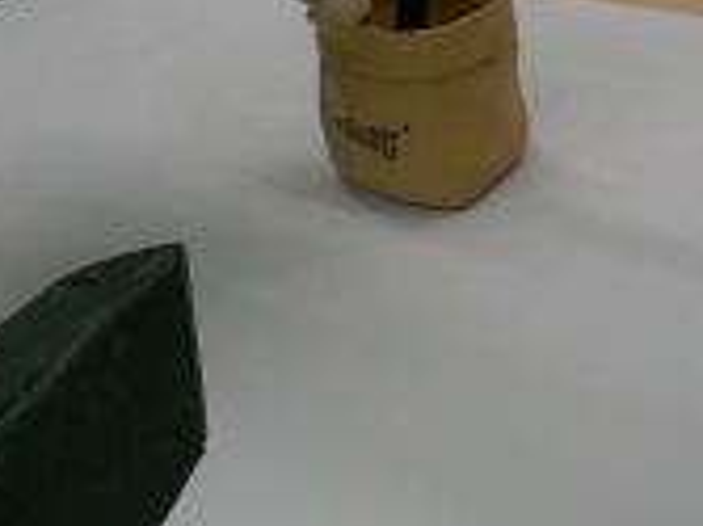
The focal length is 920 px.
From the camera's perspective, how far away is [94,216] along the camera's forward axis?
1.334 ft

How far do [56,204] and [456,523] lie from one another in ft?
0.827

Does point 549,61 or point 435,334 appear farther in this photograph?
point 549,61

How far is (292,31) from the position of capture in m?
0.533

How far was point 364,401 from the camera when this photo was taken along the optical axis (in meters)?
0.286

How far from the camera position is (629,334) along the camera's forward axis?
0.928 ft

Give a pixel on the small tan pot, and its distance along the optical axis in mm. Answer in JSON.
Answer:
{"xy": [418, 111], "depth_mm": 334}

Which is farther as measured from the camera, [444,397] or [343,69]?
[343,69]

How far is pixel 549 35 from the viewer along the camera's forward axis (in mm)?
471

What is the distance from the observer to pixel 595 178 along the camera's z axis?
1.169ft

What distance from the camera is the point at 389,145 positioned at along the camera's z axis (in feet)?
1.137

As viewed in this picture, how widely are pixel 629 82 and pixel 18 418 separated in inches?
15.29

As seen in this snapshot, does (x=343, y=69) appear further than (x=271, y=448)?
Yes

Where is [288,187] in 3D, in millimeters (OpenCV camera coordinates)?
(-24, -32, 396)

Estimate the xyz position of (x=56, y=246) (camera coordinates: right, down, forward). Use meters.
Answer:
(-0.115, -0.007, 0.394)

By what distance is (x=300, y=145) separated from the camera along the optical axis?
0.422 metres

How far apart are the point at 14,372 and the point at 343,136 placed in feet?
0.966

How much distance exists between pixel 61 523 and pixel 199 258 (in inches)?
11.59
